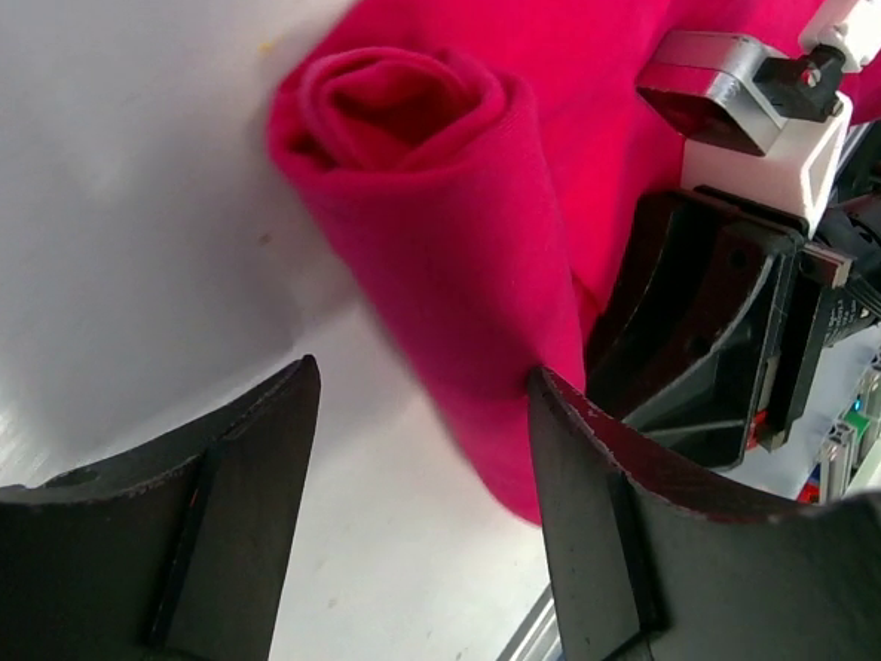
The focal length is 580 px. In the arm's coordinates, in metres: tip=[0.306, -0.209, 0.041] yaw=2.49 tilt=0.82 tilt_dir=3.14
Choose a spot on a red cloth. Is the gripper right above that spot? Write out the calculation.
Red cloth: at (474, 181)
Going straight down, the gripper lands at: (354, 333)
Gap right in the image ≈ 0.005 m
Gap up in the image ≈ 0.051 m
Image right, in the arm's axes = (cos(yaw), sin(yaw)) = (cos(2.49), sin(2.49)) = (-0.795, 0.606)
Image up, in the arm's axes = (-sin(yaw), cos(yaw)) = (-0.606, -0.795)
Move = gap right × image right + gap up × image up = 0.005 × (-0.795, 0.606) + 0.051 × (-0.606, -0.795) = (-0.035, -0.038) m
Target = tip + move = (0.306, -0.209) + (-0.035, -0.038) = (0.271, -0.247) m
Length of the move = √((-0.035)² + (-0.038)²) = 0.052 m
Lined up (within 0.02 m)? 0.052 ≥ 0.02, so no
